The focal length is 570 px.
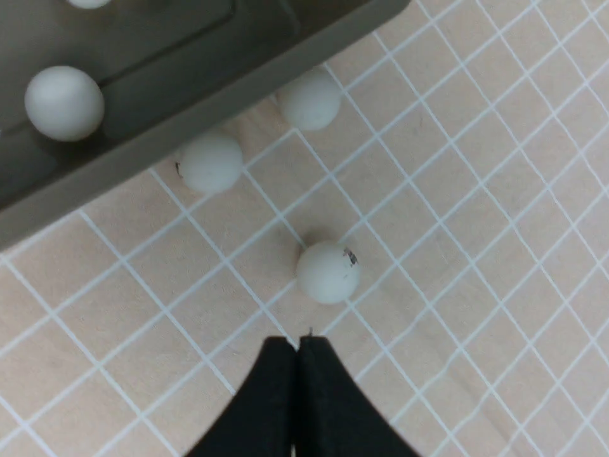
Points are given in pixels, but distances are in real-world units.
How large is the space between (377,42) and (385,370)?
9.14 inches

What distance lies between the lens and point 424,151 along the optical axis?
1.384 ft

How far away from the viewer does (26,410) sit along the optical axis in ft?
1.002

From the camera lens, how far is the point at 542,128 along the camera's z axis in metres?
0.466

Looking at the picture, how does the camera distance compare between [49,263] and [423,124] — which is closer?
[49,263]

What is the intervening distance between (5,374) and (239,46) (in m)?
0.241

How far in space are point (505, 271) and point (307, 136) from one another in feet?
0.600

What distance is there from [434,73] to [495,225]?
123 mm

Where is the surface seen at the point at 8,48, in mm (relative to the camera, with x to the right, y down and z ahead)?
(-167, -102, 321)

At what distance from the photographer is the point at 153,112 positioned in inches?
13.66

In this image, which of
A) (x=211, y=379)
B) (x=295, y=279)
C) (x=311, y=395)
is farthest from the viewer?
(x=295, y=279)

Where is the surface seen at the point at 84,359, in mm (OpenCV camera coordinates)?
(-124, 74, 319)

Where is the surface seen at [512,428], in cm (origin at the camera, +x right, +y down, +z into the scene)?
(15.1, 14.6, 42.4)

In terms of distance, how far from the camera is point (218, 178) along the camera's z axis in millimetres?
328

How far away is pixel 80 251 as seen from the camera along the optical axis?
0.325 m

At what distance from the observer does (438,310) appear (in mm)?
411

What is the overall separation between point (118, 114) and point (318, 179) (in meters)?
0.134

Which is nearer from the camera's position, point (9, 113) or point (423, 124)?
point (9, 113)

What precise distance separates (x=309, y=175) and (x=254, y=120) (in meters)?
0.052

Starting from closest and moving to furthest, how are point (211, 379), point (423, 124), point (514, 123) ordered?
1. point (211, 379)
2. point (423, 124)
3. point (514, 123)

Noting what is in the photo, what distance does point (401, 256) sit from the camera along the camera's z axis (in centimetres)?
40.5

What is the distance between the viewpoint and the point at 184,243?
1.142 ft

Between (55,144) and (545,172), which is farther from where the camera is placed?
(545,172)
